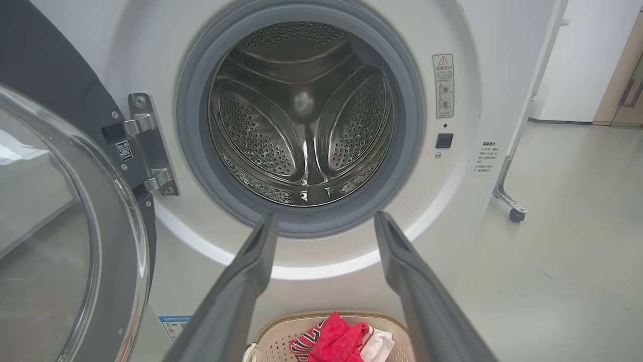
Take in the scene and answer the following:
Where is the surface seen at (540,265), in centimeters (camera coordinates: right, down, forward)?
(69.8, 27.0, 75.5)

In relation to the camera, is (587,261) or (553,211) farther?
(553,211)

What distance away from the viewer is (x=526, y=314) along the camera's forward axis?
0.60 metres

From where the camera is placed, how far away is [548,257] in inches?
31.00

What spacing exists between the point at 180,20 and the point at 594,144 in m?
2.95

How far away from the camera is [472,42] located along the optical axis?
26.7 cm

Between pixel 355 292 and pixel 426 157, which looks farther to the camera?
pixel 355 292

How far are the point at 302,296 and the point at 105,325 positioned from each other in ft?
0.93

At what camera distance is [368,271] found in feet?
1.36

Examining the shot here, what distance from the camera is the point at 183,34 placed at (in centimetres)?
25.6

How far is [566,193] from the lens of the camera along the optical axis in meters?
1.18

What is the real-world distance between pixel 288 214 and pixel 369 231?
13.6cm

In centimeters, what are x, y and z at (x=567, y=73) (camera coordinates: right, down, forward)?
(244.6, -108.1, 228.7)

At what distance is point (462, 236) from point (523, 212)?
2.574ft

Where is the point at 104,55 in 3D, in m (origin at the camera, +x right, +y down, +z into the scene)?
(-0.232, -0.134, 0.246)

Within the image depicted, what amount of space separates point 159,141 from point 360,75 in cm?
44.9

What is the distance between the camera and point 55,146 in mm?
153

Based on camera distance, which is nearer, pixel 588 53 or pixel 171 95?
pixel 171 95

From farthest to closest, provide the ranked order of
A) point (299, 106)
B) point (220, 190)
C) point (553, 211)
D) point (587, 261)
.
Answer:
point (553, 211) → point (587, 261) → point (299, 106) → point (220, 190)

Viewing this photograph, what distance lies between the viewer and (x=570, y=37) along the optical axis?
7.020ft

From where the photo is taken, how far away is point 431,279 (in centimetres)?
6.8

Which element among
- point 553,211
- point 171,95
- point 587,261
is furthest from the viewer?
point 553,211

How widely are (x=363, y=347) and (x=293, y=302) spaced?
143mm
